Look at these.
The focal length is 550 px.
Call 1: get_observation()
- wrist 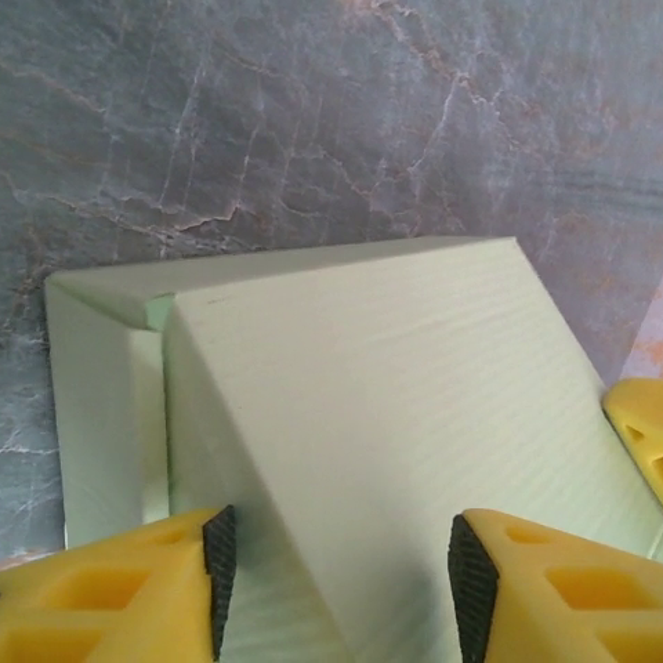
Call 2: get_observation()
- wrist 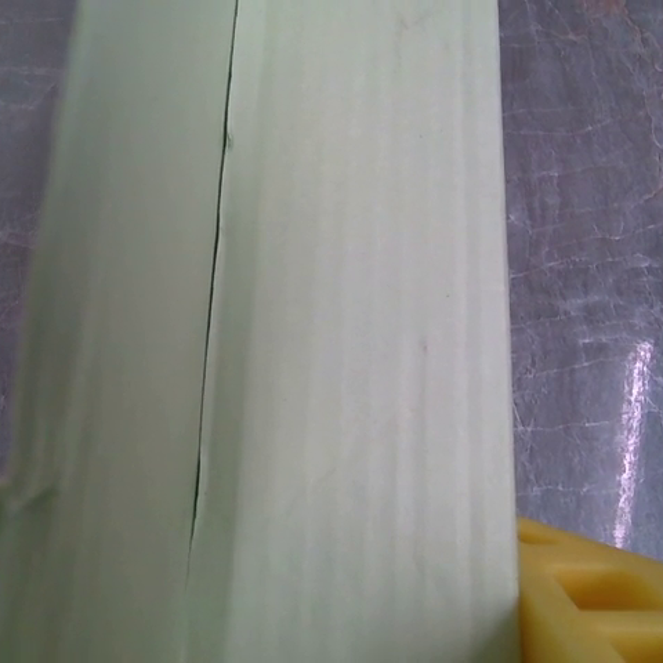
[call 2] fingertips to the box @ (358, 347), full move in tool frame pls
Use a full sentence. The fingertips will meet the box @ (358, 347) after a gripper-frame move of 0.2 centimetres to the right, 4.0 centimetres up and 0.8 centimetres back.
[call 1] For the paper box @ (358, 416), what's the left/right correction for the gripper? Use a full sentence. Measured left/right from the fingertips, the paper box @ (358, 416) sits 0.3 centimetres to the right.
